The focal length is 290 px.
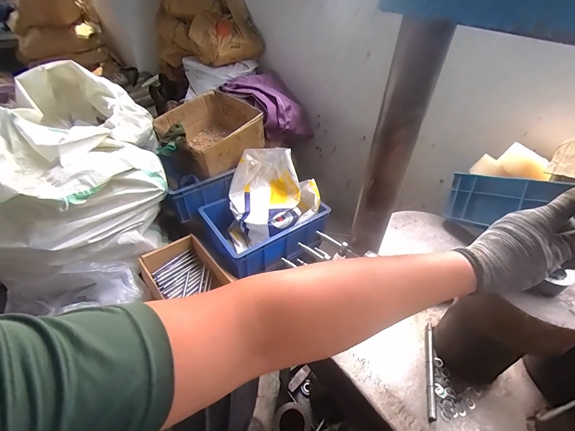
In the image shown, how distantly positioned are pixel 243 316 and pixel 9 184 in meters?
0.739

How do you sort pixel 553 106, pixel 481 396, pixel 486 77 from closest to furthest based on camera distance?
pixel 481 396
pixel 553 106
pixel 486 77

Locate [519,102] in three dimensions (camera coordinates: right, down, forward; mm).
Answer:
(629, -306, 791)

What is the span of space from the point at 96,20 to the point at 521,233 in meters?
2.788

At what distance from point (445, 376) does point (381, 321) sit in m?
0.296

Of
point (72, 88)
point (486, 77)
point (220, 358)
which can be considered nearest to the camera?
point (220, 358)

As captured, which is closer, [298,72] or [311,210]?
[311,210]

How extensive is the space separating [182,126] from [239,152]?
20.8cm

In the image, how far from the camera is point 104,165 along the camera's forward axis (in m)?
0.820

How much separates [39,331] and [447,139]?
109.8 cm

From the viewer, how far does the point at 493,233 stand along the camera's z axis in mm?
350

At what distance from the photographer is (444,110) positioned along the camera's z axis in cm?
94.7

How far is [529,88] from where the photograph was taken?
76.1 centimetres

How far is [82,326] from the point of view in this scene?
0.218 m

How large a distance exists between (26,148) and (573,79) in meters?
1.344

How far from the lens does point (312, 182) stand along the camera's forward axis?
3.525 ft

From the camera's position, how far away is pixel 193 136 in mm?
1216

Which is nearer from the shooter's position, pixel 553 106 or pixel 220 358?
pixel 220 358

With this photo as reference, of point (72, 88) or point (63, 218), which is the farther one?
point (72, 88)

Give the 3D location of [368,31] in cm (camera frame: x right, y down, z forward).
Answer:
(29.5, -67.1, 106.2)

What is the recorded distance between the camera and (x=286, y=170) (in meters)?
1.104

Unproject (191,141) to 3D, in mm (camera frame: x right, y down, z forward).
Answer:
(-385, -295, 1170)

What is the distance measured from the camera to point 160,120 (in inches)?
42.11
